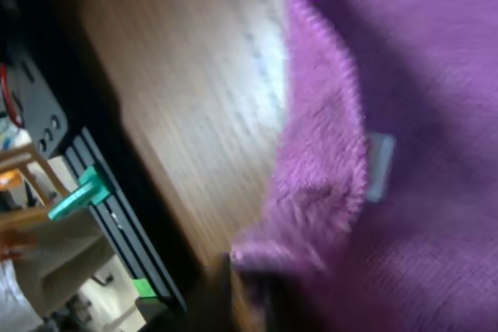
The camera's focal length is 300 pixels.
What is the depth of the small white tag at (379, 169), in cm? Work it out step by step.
Physical span ≈ 2.4 cm
Edge pixels: (378, 201), (382, 133)
Span in the image = √((382 − 378)² + (201 − 133)²) = 68 px
Depth = focal length × physical span / span in the image = 300 × 2.4 / 68 = 10.6 cm
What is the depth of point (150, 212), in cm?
19.9
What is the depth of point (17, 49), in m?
0.182
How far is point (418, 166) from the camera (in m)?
0.097
